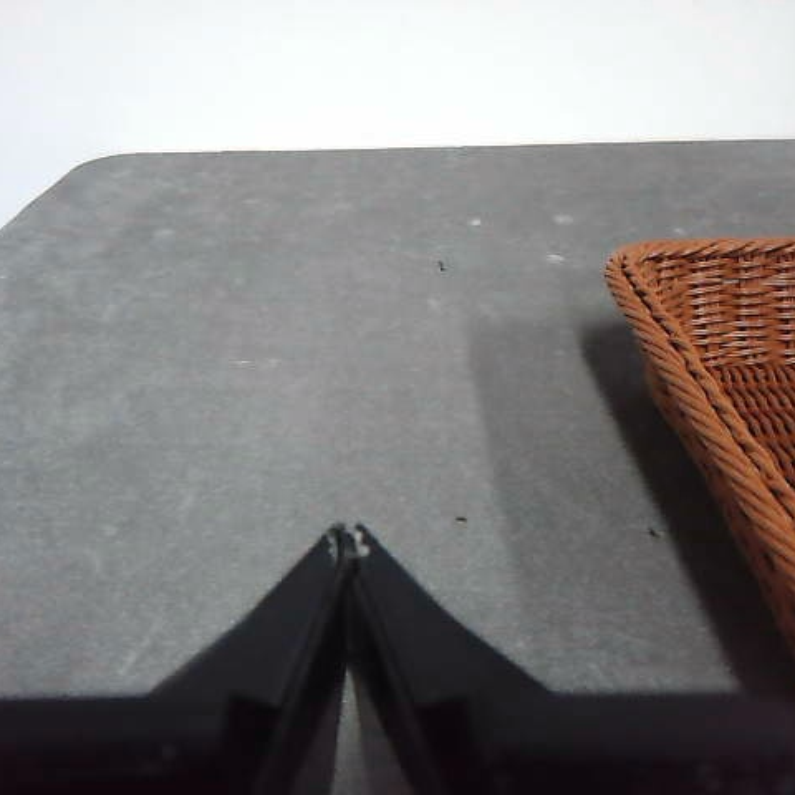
Operator: How far off are the gripper fingertips from the wicker basket seen at (x=749, y=327)? Use mm. Just the number.
Robot: 322
